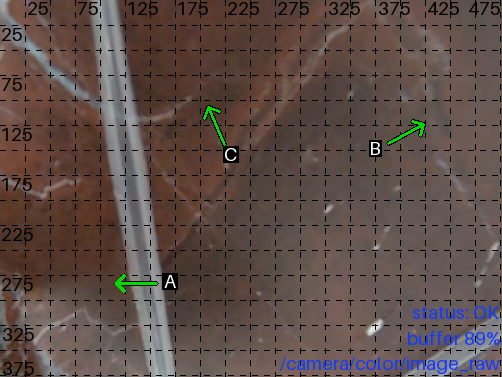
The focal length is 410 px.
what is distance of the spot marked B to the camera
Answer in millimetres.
94mm
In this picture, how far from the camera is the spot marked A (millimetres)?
76mm
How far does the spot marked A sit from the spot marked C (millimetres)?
36mm
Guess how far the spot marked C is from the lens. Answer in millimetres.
70mm
